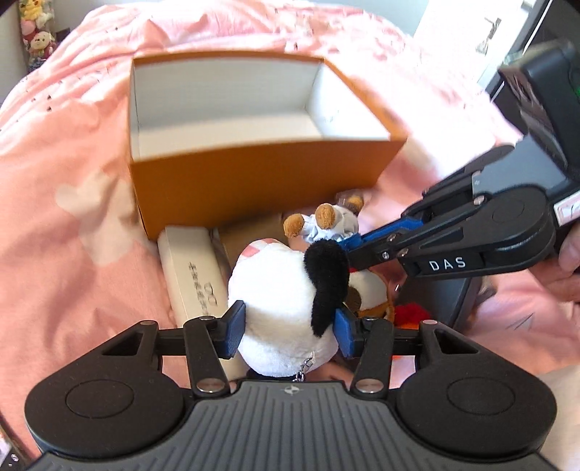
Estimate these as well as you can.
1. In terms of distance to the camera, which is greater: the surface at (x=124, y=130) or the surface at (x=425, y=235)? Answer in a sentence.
The more distant is the surface at (x=124, y=130).
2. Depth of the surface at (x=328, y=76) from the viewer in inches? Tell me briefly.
Maybe 14.9 inches.
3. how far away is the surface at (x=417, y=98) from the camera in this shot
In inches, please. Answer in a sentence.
Its depth is about 14.5 inches.
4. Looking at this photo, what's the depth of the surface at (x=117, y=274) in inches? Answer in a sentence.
It's 7.7 inches away.
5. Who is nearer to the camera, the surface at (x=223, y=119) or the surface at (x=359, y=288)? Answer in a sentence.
The closer one is the surface at (x=359, y=288).
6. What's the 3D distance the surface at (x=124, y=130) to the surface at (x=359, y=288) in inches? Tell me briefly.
roughly 12.9 inches
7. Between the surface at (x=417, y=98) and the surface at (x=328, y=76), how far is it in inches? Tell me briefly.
Around 6.0 inches.
